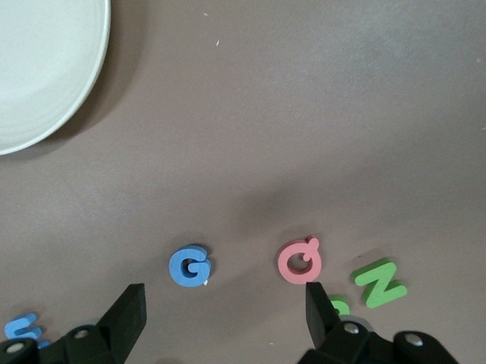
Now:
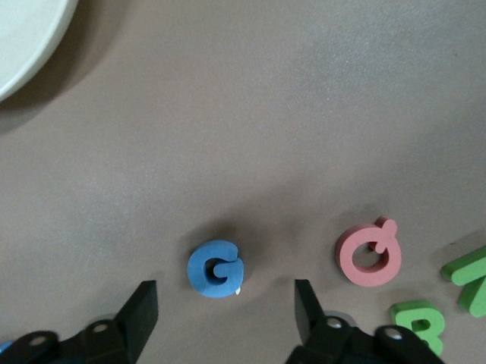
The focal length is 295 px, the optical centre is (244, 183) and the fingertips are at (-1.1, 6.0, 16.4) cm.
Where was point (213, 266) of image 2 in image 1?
[188, 264]
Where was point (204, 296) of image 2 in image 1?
[180, 285]
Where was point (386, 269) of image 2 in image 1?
[310, 272]
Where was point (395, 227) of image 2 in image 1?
[317, 244]
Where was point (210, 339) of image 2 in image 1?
[183, 317]
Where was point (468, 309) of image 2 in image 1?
[365, 302]
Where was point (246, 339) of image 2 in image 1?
[210, 318]
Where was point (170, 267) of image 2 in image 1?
[156, 263]
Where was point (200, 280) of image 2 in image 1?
[178, 274]
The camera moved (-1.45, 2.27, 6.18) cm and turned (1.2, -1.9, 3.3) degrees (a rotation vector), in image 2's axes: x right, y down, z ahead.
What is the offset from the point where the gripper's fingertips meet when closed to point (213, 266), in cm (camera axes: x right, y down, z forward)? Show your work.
In image 1: (188, 264)
Lens distortion: small
Without the rotation = (188, 264) rotated by (-1.2, 1.9, -3.3) degrees = (203, 273)
Shift in x = 203 - 213 = -10 px
Pixels from centre = 203 - 244 = -41 px
Depth = (focal length * move right - pixels from centre * move ahead) / shift = (295 * (-1.45) - (-41) * 6.18) / (-10) = (-427.75 - (-253.38)) / (-10) = -174.37 / (-10) = 17.4 cm
Right of the camera = (x - centre x) * depth / focal length = (213 - 244) * 17.4 / 295 = -1.8 cm
Down from the camera = (y - centre y) * depth / focal length = (266 - 183) * 17.4 / 295 = 4.9 cm
From the fingertips = (right, down, depth) - fingertips = (-1.8, 4.9, 17.4) - (-1.1, 6.0, 16.4) = (-0.7, -1.1, 1.0) cm
Between the fingers? maybe
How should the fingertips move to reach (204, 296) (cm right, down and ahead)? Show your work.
In image 1: (180, 285)
Lens distortion: small
Without the rotation = (180, 285) rotated by (-1.2, 1.9, -3.3) degrees = (196, 295)
Shift in x = 196 - 204 = -8 px, too small to triangulate
Depth by eye ~ 17.4 cm
Right of the camera = (x - centre x) * depth / focal length = (204 - 244) * 17.4 / 295 = -2.4 cm
Down from the camera = (y - centre y) * depth / focal length = (296 - 183) * 17.4 / 295 = 6.7 cm
From the fingertips = (right, down, depth) - fingertips = (-2.4, 6.7, 17.4) - (-1.1, 6.0, 16.4) = (-1.3, 0.7, 1.0) cm
Between the fingers? maybe
